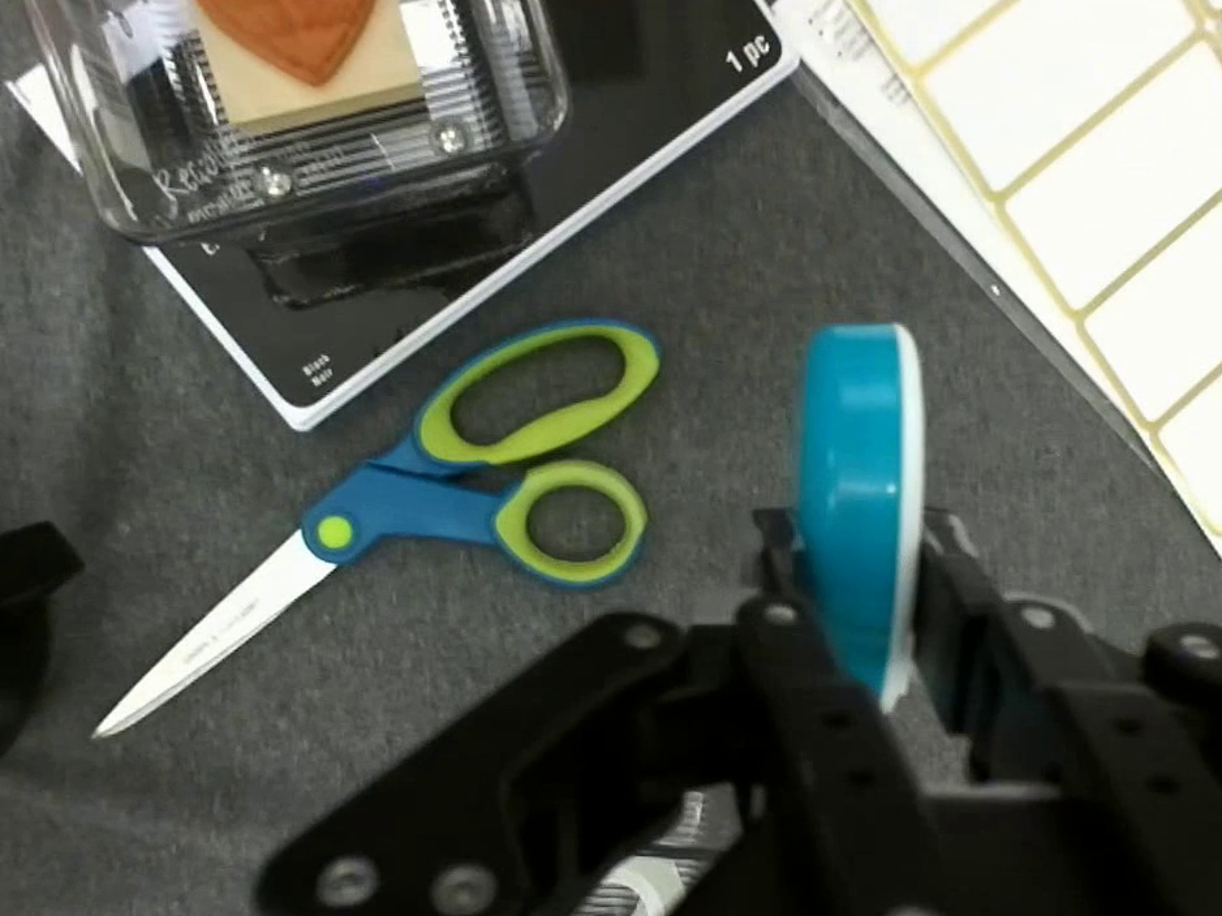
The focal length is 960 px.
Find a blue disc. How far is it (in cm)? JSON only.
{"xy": [864, 399], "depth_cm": 16.2}
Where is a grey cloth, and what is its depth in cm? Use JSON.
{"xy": [77, 418], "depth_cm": 28.9}
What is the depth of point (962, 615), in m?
0.14
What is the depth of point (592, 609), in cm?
32.2
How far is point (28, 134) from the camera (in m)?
0.28
